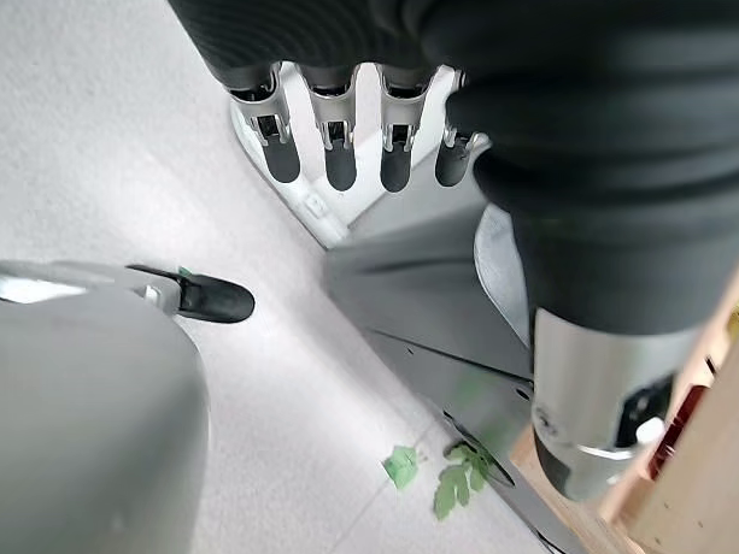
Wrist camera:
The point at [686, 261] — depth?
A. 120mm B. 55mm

B.

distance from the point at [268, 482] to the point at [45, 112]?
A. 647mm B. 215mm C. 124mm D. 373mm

A.

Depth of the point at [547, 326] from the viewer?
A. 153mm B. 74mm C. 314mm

B.

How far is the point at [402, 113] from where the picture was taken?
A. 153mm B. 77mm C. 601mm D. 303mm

A.

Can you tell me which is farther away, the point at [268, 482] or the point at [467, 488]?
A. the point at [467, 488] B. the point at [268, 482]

A.

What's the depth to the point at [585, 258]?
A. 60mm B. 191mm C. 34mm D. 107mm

A.

